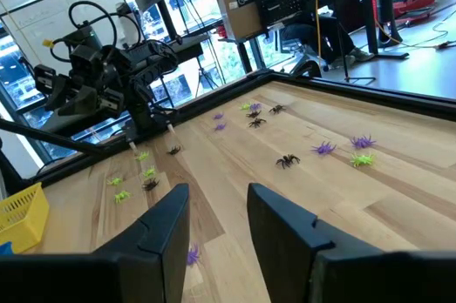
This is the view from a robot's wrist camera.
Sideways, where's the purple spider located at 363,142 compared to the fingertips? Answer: 22.1 centimetres to the right
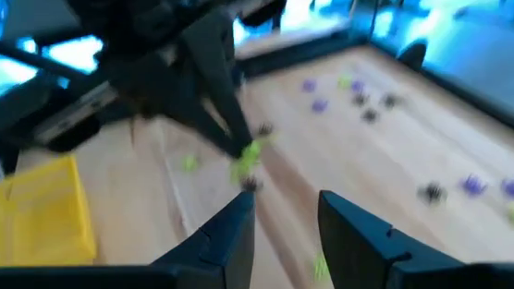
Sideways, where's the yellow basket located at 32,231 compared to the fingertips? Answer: 31.5 centimetres to the left
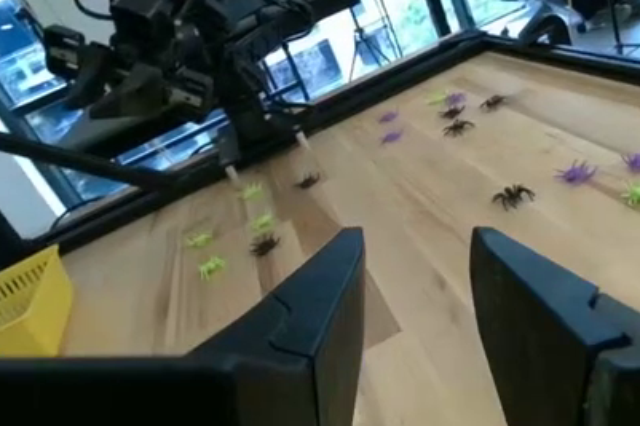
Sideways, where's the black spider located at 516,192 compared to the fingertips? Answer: 10.6 centimetres to the right
